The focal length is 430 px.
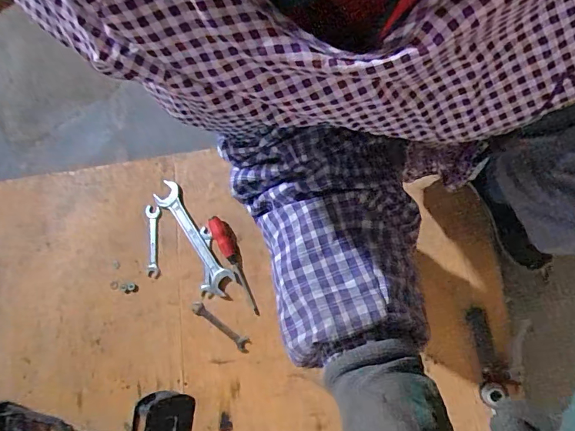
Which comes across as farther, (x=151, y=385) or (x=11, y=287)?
(x=11, y=287)

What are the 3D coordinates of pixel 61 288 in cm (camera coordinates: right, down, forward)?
(-52.0, 16.7, 98.5)

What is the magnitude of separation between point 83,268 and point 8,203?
0.275m

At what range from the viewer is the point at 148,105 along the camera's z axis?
1084mm

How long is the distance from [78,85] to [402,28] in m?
1.152

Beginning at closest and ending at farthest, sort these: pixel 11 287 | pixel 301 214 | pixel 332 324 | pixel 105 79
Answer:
pixel 332 324, pixel 301 214, pixel 11 287, pixel 105 79

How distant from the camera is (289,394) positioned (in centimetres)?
88.0

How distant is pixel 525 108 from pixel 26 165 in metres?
1.156

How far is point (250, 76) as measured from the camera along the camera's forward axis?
0.720 feet

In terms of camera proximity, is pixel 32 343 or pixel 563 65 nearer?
pixel 563 65

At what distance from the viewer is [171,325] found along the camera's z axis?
0.918 metres

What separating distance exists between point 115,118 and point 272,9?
992 millimetres

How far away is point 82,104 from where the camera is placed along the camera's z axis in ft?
3.710

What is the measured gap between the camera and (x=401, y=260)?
0.328 m

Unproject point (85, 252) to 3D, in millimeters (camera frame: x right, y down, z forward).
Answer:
(-462, 84, 982)

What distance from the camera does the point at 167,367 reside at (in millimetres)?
905

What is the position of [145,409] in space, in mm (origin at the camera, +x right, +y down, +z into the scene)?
(-149, 203, 449)

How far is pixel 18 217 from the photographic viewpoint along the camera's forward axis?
103.3cm

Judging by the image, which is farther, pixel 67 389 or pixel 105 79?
pixel 105 79

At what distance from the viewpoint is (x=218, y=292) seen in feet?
2.979

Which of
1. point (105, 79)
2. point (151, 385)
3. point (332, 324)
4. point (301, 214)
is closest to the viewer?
point (332, 324)

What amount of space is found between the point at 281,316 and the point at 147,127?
0.858 metres
